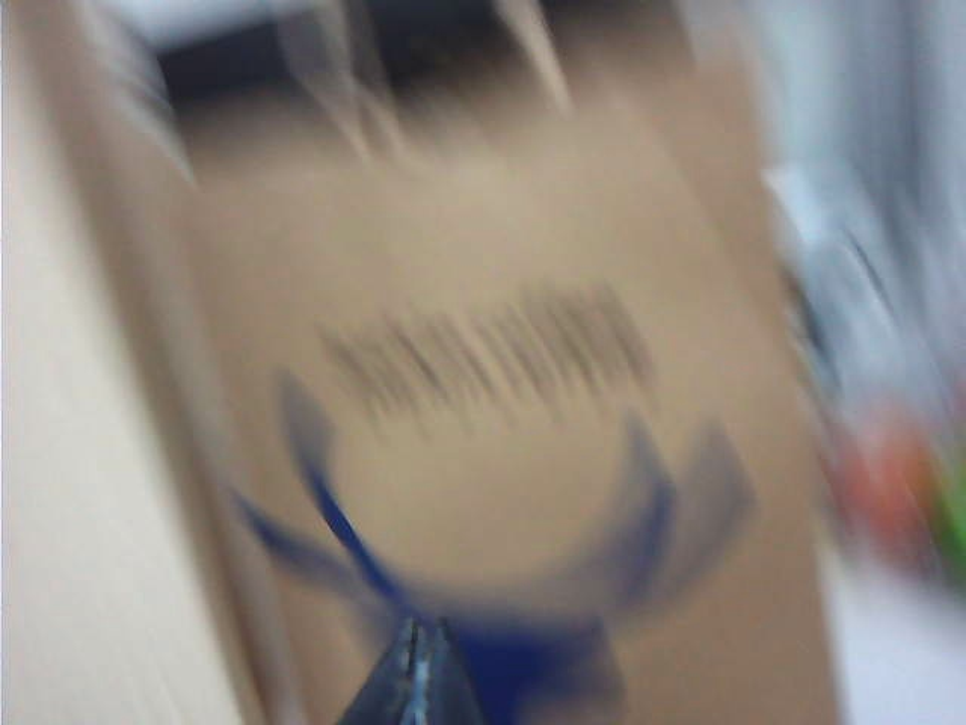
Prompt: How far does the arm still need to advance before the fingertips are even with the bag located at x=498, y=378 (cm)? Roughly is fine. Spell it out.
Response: fourteen centimetres

